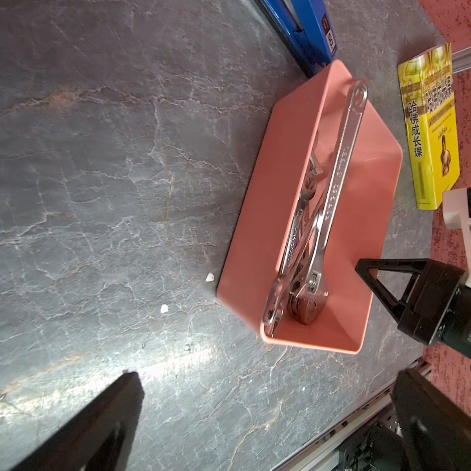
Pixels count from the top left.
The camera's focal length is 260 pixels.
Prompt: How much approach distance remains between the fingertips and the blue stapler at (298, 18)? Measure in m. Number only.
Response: 0.283

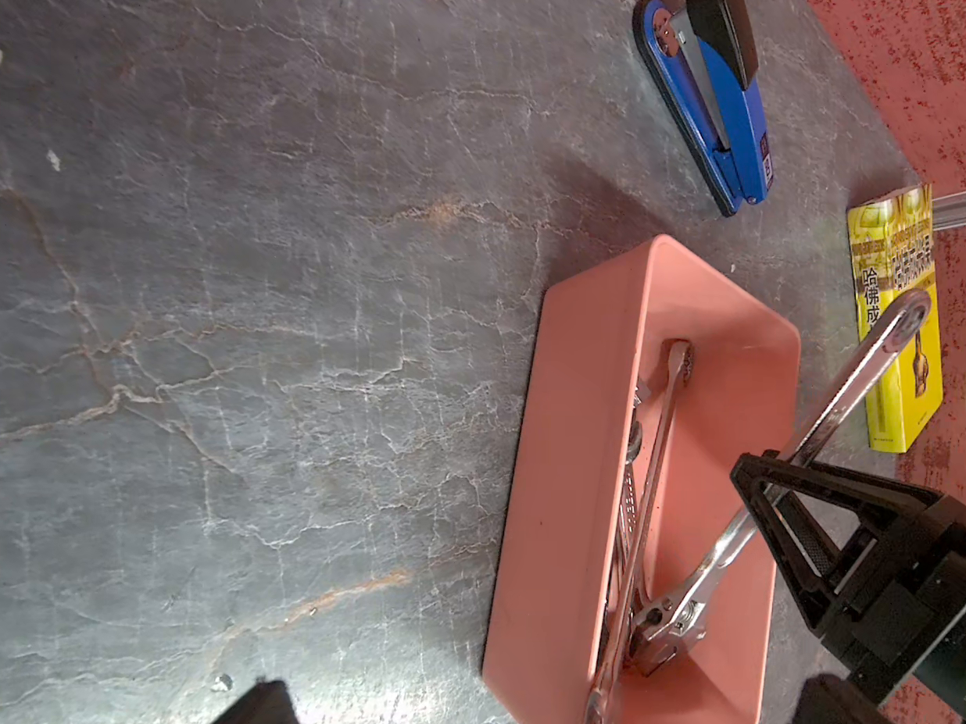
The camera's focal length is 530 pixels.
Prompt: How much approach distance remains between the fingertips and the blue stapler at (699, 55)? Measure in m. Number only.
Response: 0.350

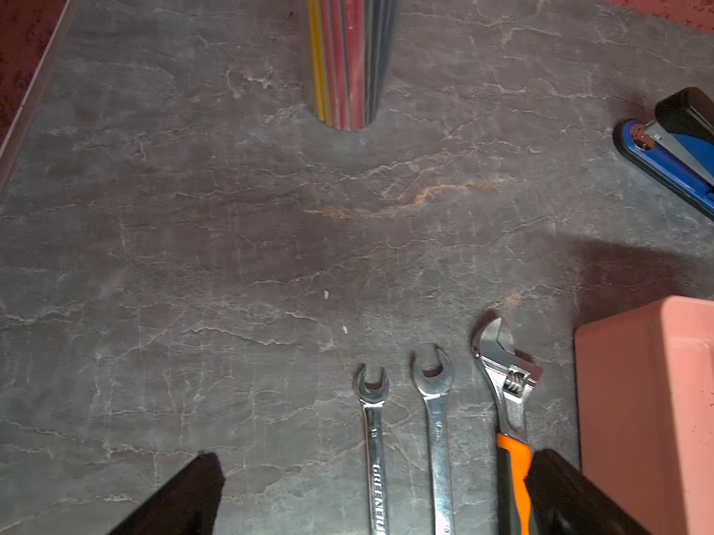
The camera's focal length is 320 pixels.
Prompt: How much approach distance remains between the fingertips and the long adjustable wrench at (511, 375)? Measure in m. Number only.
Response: 0.131

